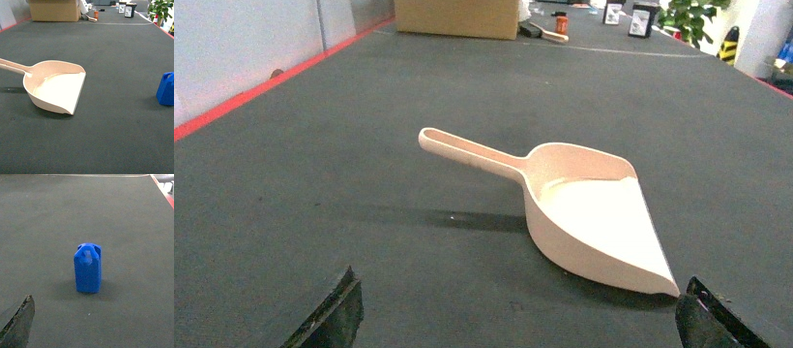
Query: Guess how far the spot at (x=59, y=222) is from the lens.
Options: 74.7 cm | 29.2 cm | 119.6 cm | 46.7 cm
Result: 74.7 cm
Query: How far is the spot at (x=148, y=342) from where the picture was taken?
Options: 32.4 cm | 10.4 cm | 18.4 cm | 5.9 cm
Result: 32.4 cm
Query: how much farther is the spot at (x=114, y=210) compared to the spot at (x=160, y=228)
Options: 15.3 cm | 8.0 cm
Result: 15.3 cm
Query: How far would I have to move to get from the spot at (x=160, y=228) to the spot at (x=9, y=225) in a straight line?
Options: 77.8 cm | 120.8 cm | 50.1 cm
Result: 50.1 cm
Query: Report the depth value at the spot at (x=151, y=205).
Options: 88.9 cm | 272.7 cm | 155.7 cm | 477.7 cm
Result: 88.9 cm
Query: I'd like to know the distance between the spot at (x=151, y=205) and the spot at (x=114, y=210).
Options: 17.4 cm | 35.1 cm
Result: 17.4 cm
Query: distance from camera to the spot at (x=115, y=194)?
Options: 66.8 cm | 102.1 cm
Result: 102.1 cm
Query: What's the z-distance of the spot at (x=9, y=225) from the camera?
Options: 72.6 cm | 36.6 cm
Result: 72.6 cm
